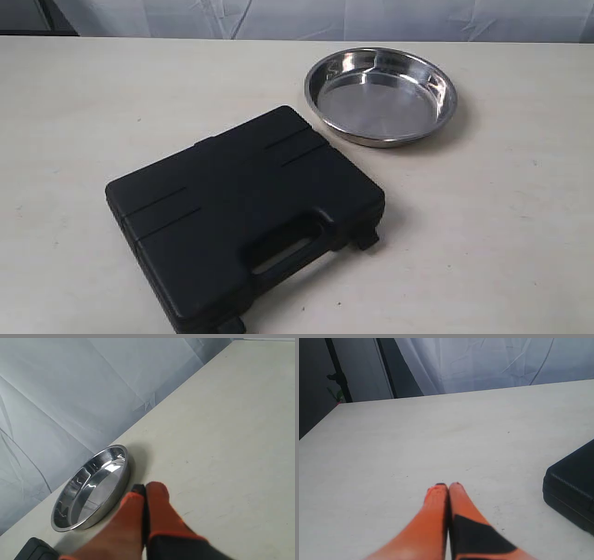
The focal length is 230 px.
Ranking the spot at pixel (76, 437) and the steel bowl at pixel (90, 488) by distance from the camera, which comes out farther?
The spot at pixel (76, 437).
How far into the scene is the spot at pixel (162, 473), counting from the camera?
17.6 inches.
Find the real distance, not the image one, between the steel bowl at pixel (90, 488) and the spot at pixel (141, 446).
6.9 inches.
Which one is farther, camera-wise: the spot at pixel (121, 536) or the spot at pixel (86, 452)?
The spot at pixel (86, 452).
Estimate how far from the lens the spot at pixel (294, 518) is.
9.8 inches.
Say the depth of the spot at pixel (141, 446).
22.8 inches.
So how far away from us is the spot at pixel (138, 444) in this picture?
23.3 inches.
